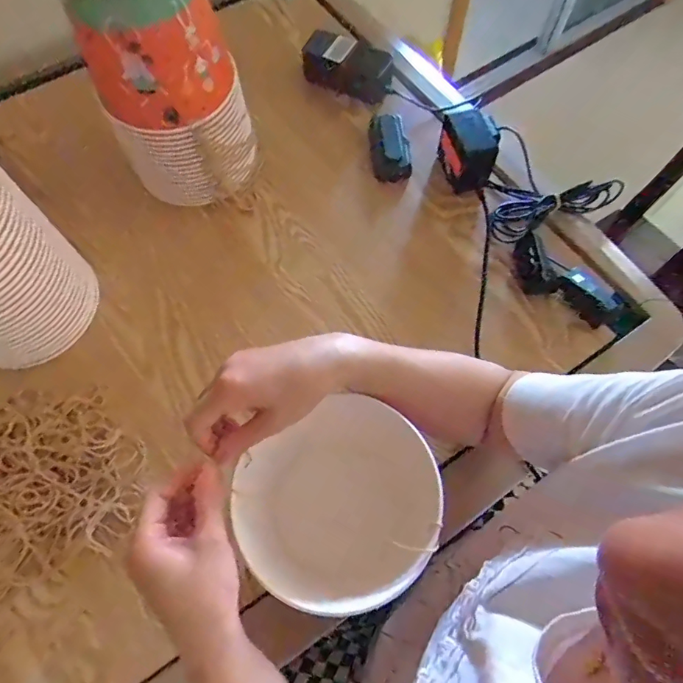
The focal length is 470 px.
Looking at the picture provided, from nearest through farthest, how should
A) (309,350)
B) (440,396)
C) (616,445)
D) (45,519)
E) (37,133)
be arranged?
(616,445)
(309,350)
(440,396)
(45,519)
(37,133)

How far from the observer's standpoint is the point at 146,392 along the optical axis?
1.716 feet

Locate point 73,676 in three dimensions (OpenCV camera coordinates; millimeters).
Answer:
(-240, 300, 424)

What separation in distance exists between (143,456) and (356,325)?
0.274 meters

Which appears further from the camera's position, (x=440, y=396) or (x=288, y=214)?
(x=288, y=214)

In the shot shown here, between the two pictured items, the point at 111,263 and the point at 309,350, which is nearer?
the point at 309,350

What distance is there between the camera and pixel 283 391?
1.132 feet

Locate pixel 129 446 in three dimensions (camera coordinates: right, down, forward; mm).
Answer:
(-223, 111, 499)

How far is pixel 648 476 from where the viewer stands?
28.0 cm

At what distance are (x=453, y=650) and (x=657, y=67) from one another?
546mm

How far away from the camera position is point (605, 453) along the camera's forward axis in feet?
1.021

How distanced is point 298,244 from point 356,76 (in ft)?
0.894

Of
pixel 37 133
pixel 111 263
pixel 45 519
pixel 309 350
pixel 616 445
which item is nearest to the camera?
pixel 616 445

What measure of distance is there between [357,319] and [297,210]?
168 millimetres

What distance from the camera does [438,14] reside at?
987 millimetres

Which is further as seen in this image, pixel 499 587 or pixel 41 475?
pixel 41 475

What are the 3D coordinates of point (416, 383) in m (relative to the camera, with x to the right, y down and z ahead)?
(0.063, 0.035, 0.394)

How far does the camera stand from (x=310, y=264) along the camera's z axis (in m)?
0.586

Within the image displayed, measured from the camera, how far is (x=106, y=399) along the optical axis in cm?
51.2

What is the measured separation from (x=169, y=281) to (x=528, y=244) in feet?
1.445

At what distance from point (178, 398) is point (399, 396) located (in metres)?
0.264

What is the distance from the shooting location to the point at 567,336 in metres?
0.554

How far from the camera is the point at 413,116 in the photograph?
69.5 cm
